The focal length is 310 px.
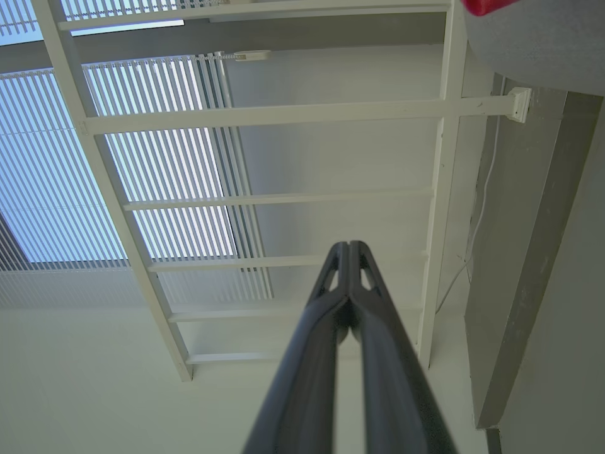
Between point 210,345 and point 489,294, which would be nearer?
point 489,294

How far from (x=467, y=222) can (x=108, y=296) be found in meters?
1.438

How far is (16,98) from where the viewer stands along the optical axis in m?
1.008

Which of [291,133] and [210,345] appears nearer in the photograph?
[291,133]

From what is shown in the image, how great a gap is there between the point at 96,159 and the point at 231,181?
0.328 meters

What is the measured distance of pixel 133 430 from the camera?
3.754 feet

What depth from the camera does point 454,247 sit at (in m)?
1.016

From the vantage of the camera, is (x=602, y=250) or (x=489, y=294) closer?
(x=602, y=250)

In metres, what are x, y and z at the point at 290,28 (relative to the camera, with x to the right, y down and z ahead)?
(-0.029, -0.492, 0.759)

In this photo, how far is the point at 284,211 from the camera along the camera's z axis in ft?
3.490

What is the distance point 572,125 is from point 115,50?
1.065 meters

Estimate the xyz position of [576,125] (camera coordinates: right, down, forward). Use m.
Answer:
(0.506, -0.189, 0.498)

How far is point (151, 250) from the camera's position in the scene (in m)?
1.100

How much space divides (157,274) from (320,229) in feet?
1.838

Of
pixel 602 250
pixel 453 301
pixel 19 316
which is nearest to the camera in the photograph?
pixel 602 250

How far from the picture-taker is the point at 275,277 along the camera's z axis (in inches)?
44.57

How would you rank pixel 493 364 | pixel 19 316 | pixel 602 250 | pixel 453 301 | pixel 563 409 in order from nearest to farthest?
1. pixel 602 250
2. pixel 563 409
3. pixel 493 364
4. pixel 453 301
5. pixel 19 316

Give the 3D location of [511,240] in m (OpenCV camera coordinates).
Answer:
(0.510, 0.034, 0.690)

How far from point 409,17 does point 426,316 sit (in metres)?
0.836

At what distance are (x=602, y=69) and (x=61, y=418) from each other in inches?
67.14

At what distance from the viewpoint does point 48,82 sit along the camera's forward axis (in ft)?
3.194

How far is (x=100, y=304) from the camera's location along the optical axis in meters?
1.385

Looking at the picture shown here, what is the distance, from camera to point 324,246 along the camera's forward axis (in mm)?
1108
